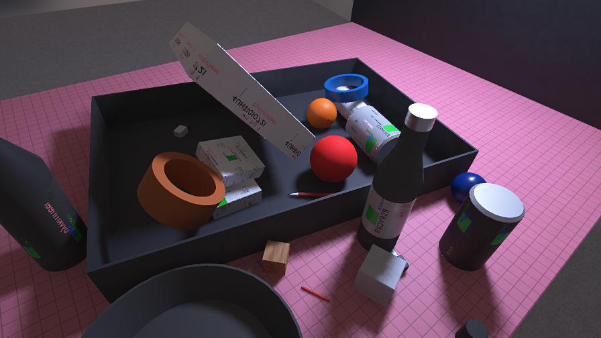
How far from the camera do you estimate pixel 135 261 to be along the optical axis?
1.216 ft

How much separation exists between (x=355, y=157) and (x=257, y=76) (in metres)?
0.327

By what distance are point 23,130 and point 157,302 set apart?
0.519m

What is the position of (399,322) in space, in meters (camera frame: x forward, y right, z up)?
(0.404, 0.125, -0.194)

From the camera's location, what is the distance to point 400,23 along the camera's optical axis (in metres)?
1.080

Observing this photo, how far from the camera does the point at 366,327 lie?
397 mm

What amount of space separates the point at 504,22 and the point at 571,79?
0.713ft

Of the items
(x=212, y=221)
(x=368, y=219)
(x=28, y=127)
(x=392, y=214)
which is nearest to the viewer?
(x=392, y=214)

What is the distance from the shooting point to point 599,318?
1347 mm

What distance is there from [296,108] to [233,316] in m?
0.491

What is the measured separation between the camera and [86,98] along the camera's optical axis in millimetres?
741

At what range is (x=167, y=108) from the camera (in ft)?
2.252

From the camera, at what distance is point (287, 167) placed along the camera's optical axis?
599mm

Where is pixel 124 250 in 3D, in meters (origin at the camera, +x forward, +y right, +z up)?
(0.453, -0.250, -0.116)

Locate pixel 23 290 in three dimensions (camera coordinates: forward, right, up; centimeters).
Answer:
(40.6, -35.3, -15.5)

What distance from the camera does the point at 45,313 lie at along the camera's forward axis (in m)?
0.388

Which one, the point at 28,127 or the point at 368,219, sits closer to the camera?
the point at 368,219

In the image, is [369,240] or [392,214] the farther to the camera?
[369,240]

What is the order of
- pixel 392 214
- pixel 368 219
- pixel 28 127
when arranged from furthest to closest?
pixel 28 127, pixel 368 219, pixel 392 214

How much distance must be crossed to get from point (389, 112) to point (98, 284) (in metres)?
0.637

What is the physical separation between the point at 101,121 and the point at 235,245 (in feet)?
1.328

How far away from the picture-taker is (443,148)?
0.620m

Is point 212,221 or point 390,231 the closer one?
point 390,231
